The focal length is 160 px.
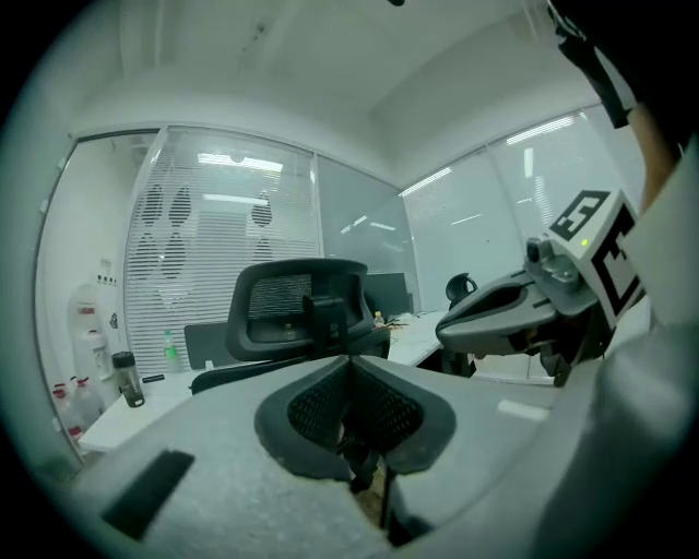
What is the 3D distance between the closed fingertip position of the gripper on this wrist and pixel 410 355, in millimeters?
786

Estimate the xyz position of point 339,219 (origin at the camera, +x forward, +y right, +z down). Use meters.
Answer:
(1.413, -0.093, -0.510)

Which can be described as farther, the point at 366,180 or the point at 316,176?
the point at 366,180

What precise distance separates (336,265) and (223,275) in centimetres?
90.8

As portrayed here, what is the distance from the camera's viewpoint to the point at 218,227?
87.0 cm

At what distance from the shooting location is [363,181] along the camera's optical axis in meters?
1.653

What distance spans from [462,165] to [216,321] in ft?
8.569

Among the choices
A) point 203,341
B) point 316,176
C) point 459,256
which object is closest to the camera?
point 203,341

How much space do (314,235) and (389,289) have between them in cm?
81.0

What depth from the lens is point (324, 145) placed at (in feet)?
4.625

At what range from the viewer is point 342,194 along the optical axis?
147.0cm

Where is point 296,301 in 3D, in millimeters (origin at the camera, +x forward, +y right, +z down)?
(309, -103, 48)

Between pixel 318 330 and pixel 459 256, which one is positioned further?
pixel 459 256

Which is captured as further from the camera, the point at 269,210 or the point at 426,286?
the point at 426,286

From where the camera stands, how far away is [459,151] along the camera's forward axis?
1.376 metres

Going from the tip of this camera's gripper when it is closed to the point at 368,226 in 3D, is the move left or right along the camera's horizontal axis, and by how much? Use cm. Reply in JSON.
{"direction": "right", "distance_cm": 18.2}

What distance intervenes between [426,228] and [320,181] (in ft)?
4.294

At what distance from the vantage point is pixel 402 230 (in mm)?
1907

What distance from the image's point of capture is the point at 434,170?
64.25 inches

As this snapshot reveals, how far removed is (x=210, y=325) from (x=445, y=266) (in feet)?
6.887

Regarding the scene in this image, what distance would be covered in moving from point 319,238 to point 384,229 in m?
0.809

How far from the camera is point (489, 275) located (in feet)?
4.344

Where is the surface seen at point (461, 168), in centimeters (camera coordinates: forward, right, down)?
(143.3, 124.9, -121.8)

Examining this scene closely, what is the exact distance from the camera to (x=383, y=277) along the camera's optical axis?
1457mm

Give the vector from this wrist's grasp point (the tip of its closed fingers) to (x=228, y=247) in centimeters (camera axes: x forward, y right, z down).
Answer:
(78.7, -77.0, -24.4)

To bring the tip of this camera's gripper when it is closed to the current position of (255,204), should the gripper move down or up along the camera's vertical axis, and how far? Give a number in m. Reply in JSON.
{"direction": "up", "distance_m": 0.567}

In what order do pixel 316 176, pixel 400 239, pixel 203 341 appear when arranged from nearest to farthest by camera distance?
1. pixel 203 341
2. pixel 316 176
3. pixel 400 239
